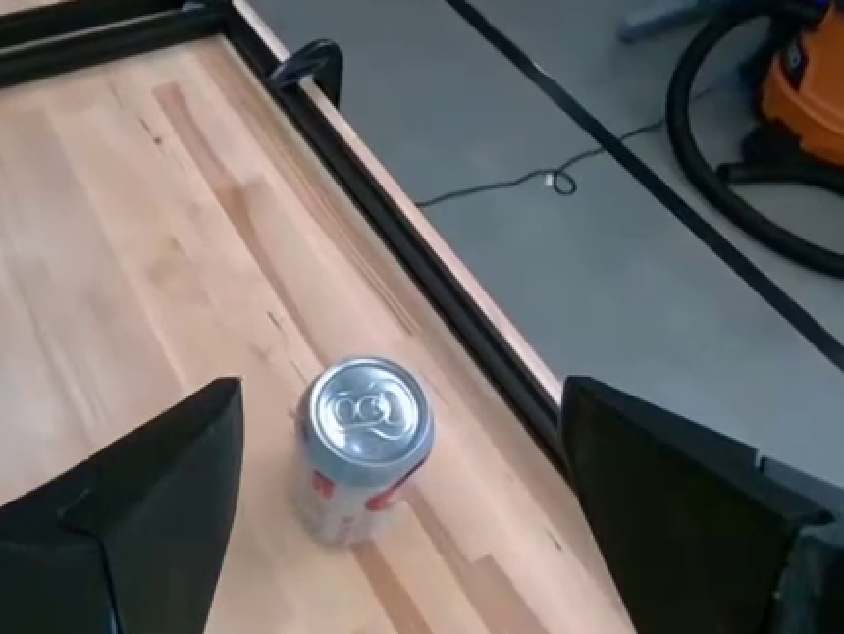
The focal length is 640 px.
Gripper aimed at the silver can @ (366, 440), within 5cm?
nope
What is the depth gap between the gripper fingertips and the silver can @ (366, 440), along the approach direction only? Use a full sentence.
For the fingertips to be even with the silver can @ (366, 440), the arm must advance 14.2cm.
